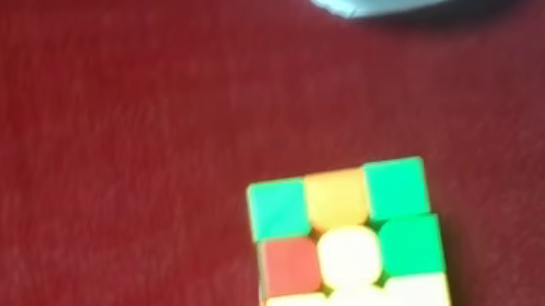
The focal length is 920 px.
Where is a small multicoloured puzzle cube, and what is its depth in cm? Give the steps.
Position in the image: (348, 262)
Opposite edges: (260, 276), (442, 252)
Size in the image = sqrt((442 - 260)**2 + (276 - 252)**2) = 184 px
Real size ~ 5.5 cm
Depth = focal length * real size / size in the image = 920 * 5.5 / 184 = 27.5 cm
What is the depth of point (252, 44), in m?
0.347
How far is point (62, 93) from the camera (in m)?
0.349
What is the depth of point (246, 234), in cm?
33.7
